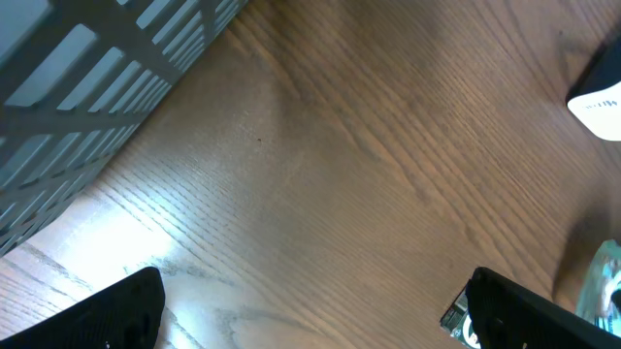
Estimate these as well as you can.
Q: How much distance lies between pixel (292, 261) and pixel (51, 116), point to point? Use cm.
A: Looks like 24.2cm.
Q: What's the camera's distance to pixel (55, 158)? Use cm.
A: It's about 14.9cm away.
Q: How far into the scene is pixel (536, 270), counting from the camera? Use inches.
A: Close to 15.5in.
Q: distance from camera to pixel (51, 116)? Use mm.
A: It's about 116mm away.
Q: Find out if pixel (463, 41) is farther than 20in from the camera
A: no
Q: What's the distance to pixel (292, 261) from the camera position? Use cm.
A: Depth: 31.8cm.
